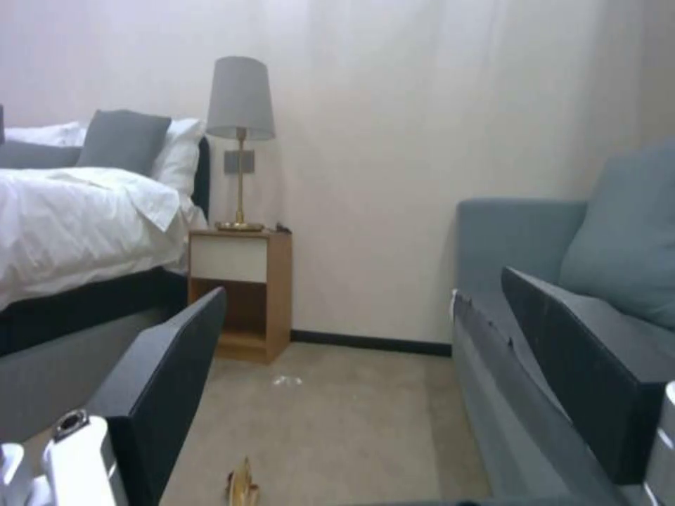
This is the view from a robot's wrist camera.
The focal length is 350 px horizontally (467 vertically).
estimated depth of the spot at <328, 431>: 1.1 metres
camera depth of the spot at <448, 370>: 1.5 metres
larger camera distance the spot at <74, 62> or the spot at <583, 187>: the spot at <74, 62>
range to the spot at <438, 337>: 1.7 metres
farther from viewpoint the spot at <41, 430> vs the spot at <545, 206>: the spot at <545, 206>
